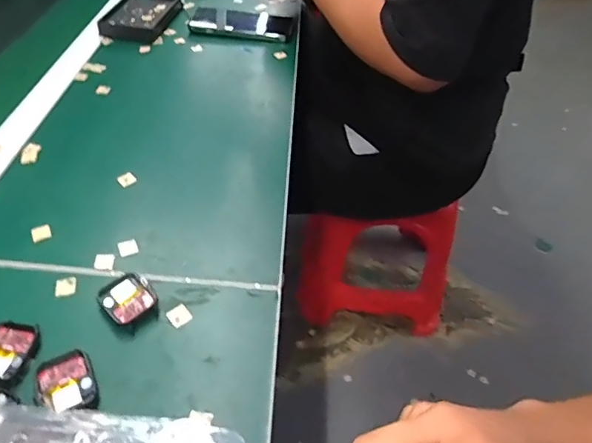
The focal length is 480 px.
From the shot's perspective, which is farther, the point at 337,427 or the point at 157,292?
the point at 337,427

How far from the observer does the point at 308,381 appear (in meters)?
1.108

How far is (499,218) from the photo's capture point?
1.540 metres

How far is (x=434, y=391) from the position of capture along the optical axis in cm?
115.4

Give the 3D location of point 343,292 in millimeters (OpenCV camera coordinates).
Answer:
(109, 164, 1142)

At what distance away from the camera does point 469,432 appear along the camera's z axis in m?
0.255

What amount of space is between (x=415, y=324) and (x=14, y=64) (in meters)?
1.326

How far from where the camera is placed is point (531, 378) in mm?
1201

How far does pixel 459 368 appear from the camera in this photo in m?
1.175

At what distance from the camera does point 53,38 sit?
4.710 ft

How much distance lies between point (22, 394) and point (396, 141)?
60.9 cm

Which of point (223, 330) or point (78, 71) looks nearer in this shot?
point (223, 330)

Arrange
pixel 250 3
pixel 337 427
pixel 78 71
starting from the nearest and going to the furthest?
1. pixel 78 71
2. pixel 250 3
3. pixel 337 427

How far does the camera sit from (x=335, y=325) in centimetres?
124.1

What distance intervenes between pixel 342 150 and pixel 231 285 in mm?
440

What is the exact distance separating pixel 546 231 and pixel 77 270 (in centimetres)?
146.1

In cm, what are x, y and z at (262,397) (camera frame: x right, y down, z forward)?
(-2.4, 12.2, 34.2)

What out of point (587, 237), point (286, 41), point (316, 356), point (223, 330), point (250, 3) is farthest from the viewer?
point (587, 237)

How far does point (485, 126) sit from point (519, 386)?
2.218 ft

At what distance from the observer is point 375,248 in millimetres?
1383

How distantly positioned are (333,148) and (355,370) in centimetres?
58.5

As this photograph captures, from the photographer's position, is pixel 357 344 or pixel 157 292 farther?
pixel 357 344

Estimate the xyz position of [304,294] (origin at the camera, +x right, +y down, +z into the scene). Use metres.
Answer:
(0.018, 0.173, 1.167)
